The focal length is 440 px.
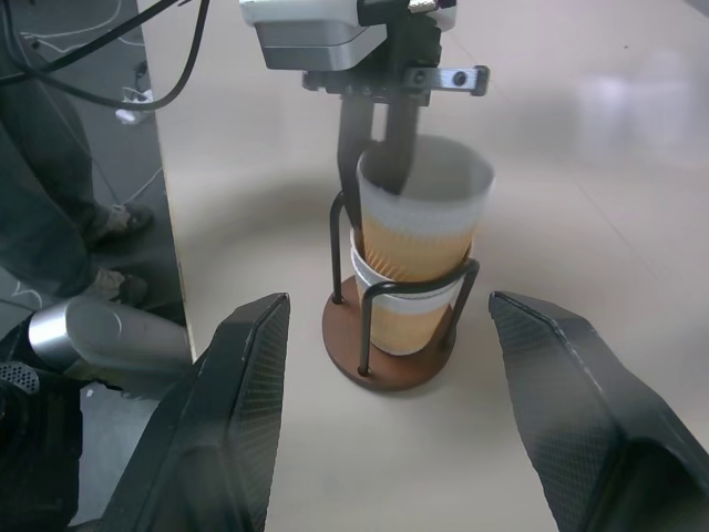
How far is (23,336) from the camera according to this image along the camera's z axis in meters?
0.45

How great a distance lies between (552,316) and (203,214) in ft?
1.28

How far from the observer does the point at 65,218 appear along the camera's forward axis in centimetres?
91.8

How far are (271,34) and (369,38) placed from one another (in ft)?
0.12

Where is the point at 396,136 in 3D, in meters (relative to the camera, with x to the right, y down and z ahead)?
(0.024, -0.065, 0.217)

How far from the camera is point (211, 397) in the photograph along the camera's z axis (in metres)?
0.06

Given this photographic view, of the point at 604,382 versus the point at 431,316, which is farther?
the point at 431,316

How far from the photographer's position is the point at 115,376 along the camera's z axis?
500mm

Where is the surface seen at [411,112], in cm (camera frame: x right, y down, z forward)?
(3.0, -7.3, 20.8)

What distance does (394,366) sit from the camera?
1.101 ft

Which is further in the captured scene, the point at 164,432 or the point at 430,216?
the point at 430,216

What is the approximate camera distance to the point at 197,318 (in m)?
0.36

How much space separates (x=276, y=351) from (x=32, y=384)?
16.95 inches

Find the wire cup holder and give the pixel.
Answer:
(406, 374)

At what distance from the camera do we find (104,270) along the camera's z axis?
106.7cm

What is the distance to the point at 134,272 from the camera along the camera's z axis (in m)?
1.17

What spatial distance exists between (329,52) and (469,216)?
0.10m

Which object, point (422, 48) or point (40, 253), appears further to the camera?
point (40, 253)
